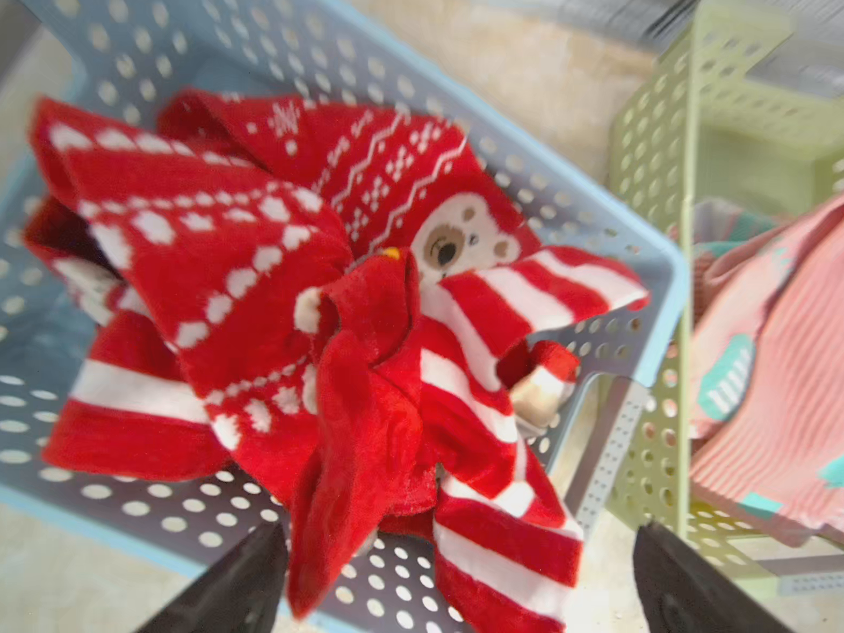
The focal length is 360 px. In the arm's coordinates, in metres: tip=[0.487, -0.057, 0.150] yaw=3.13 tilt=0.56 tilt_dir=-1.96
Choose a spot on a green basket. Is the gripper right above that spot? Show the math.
Green basket: at (646, 155)
Spot straight below the gripper: (415, 457)
Offset right in the image: about 0.145 m
Offset up in the image: about 0.155 m
Image right, in the arm's axes = (cos(yaw), sin(yaw)) = (cos(3.13), sin(3.13)) = (-1.000, 0.012)
Image up, in the arm's axes = (-sin(yaw), cos(yaw)) = (-0.012, -1.000)
Move = offset right * image right + offset up * image up = 0.145 * (-1.000, 0.012) + 0.155 * (-0.012, -1.000) = (-0.147, -0.153) m
New position = tip + move = (0.487, -0.057) + (-0.147, -0.153) = (0.340, -0.210) m
Distance to move = sqrt((-0.147)^2 + (-0.153)^2) = 0.212 m
Lined up (within 0.02 m)? 0.212 >= 0.02, so no
